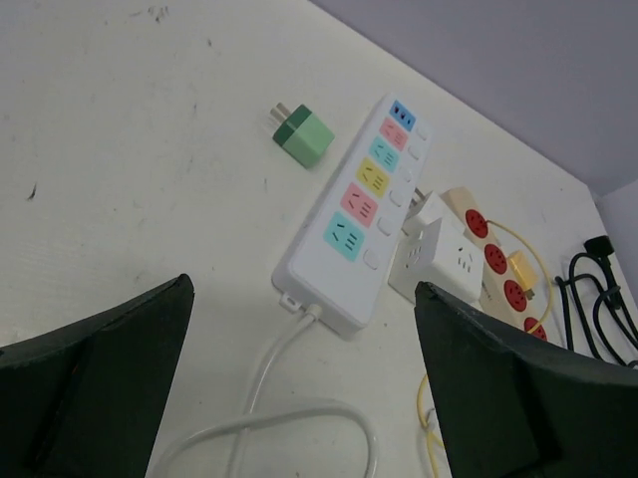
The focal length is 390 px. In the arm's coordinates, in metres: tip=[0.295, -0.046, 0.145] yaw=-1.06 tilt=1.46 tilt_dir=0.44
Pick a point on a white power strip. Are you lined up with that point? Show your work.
White power strip: at (335, 263)
Spot straight below the gripper: (195, 362)
Offset right in the picture ≈ 0.085 m
Offset up in the picture ≈ 0.082 m
Picture right, in the arm's axes = (cos(yaw), sin(yaw)) = (cos(-1.06), sin(-1.06)) = (0.489, -0.872)
Picture up, in the arm's axes = (-sin(yaw), cos(yaw)) = (0.872, 0.489)
Move = offset right × picture right + offset up × picture up = 0.085 × (0.489, -0.872) + 0.082 × (0.872, 0.489) = (0.113, -0.034) m
Target = tip + move = (0.295, -0.046) + (0.113, -0.034) = (0.408, -0.080) m
Length of the move = √(0.113² + (-0.034)²) = 0.118 m
Lined up (within 0.02 m)? 0.118 ≥ 0.02, so no
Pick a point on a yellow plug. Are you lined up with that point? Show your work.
Yellow plug: at (523, 271)
Spot straight below the gripper: (195, 362)
Offset right in the picture ≈ 0.358 m
Offset up in the picture ≈ 0.155 m
Picture right, in the arm's axes = (cos(yaw), sin(yaw)) = (cos(-1.06), sin(-1.06)) = (0.489, -0.872)
Picture up, in the arm's axes = (-sin(yaw), cos(yaw)) = (0.872, 0.489)
Move = offset right × picture right + offset up × picture up = 0.358 × (0.489, -0.872) + 0.155 × (0.872, 0.489) = (0.310, -0.236) m
Target = tip + move = (0.295, -0.046) + (0.310, -0.236) = (0.605, -0.282) m
Length of the move = √(0.310² + (-0.236)²) = 0.390 m
Lined up (within 0.02 m)? 0.390 ≥ 0.02, so no
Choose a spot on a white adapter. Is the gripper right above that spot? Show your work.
White adapter: at (437, 256)
Spot straight below the gripper: (195, 362)
Offset right in the picture ≈ 0.169 m
Offset up in the picture ≈ 0.101 m
Picture right, in the arm's axes = (cos(yaw), sin(yaw)) = (cos(-1.06), sin(-1.06)) = (0.489, -0.872)
Picture up, in the arm's axes = (-sin(yaw), cos(yaw)) = (0.872, 0.489)
Move = offset right × picture right + offset up × picture up = 0.169 × (0.489, -0.872) + 0.101 × (0.872, 0.489) = (0.171, -0.098) m
Target = tip + move = (0.295, -0.046) + (0.171, -0.098) = (0.466, -0.144) m
Length of the move = √(0.171² + (-0.098)²) = 0.197 m
Lined up (within 0.02 m)? 0.197 ≥ 0.02, so no
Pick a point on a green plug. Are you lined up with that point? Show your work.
Green plug: at (302, 134)
Spot straight below the gripper: (195, 362)
Offset right in the picture ≈ 0.050 m
Offset up in the picture ≈ 0.202 m
Picture right, in the arm's axes = (cos(yaw), sin(yaw)) = (cos(-1.06), sin(-1.06)) = (0.489, -0.872)
Picture up, in the arm's axes = (-sin(yaw), cos(yaw)) = (0.872, 0.489)
Move = offset right × picture right + offset up × picture up = 0.050 × (0.489, -0.872) + 0.202 × (0.872, 0.489) = (0.201, 0.055) m
Target = tip + move = (0.295, -0.046) + (0.201, 0.055) = (0.496, 0.009) m
Length of the move = √(0.201² + 0.055²) = 0.208 m
Lined up (within 0.02 m)? 0.208 ≥ 0.02, so no
